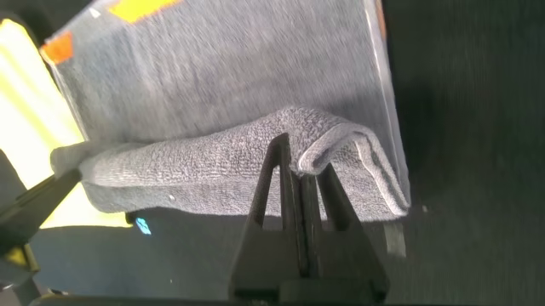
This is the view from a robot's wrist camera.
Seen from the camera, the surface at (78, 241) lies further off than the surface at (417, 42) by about 33.2 cm.
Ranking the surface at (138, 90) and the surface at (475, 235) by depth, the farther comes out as the surface at (138, 90).
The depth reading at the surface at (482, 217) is 18.5 cm.
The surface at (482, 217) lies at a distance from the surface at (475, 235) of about 1.6 cm.
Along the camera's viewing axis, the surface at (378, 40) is 16.6 cm out.
